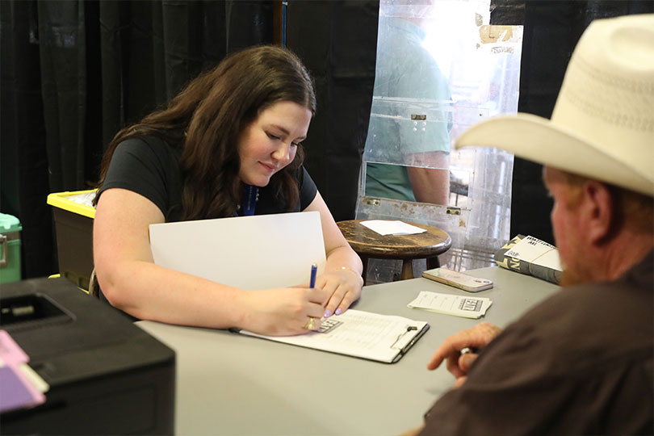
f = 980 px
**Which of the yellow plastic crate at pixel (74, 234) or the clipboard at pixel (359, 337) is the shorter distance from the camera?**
clipboard

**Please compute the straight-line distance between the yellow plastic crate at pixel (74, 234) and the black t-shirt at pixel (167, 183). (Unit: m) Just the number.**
0.89

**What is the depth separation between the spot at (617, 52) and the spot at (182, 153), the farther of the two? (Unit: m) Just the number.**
0.67

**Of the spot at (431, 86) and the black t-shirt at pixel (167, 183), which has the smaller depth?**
black t-shirt at pixel (167, 183)

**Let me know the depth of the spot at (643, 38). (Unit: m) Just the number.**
1.32

